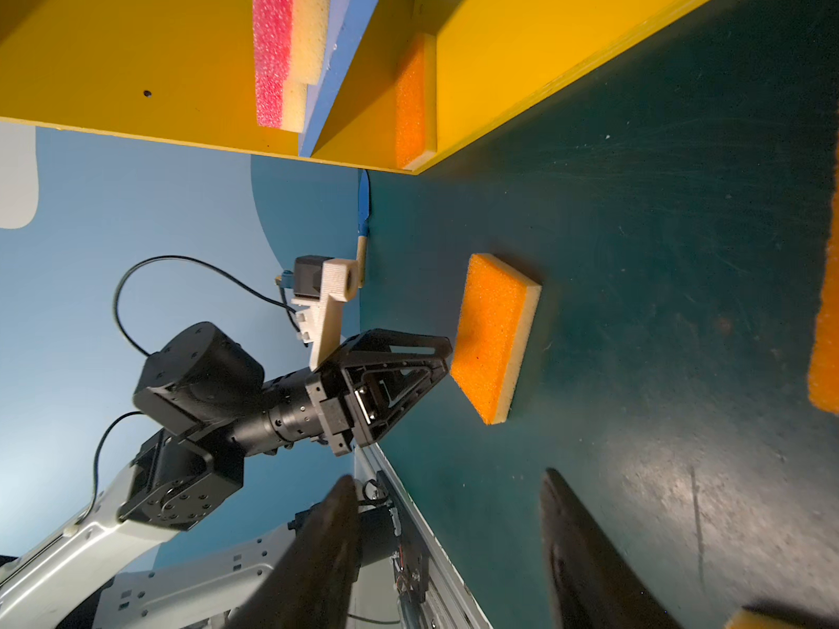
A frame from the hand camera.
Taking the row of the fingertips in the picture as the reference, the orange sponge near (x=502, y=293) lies above it.
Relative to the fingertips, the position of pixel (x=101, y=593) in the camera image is lower.
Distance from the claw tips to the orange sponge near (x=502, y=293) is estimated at 19 cm.
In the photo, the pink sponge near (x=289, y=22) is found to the left of the gripper.
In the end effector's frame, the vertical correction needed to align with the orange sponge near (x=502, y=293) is 4 cm down.
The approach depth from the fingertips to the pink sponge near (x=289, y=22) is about 18 cm.
